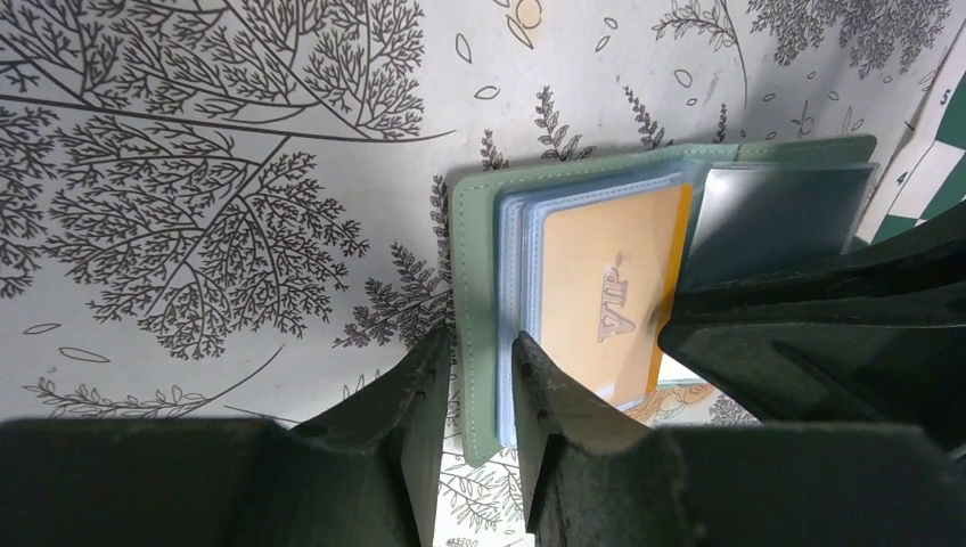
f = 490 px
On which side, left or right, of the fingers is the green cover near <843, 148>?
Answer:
right
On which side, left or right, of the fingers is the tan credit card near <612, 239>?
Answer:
right
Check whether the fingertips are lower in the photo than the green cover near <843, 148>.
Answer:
yes
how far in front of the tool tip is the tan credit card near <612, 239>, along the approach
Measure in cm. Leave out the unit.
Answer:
2.5
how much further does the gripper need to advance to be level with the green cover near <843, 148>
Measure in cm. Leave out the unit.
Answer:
6.8
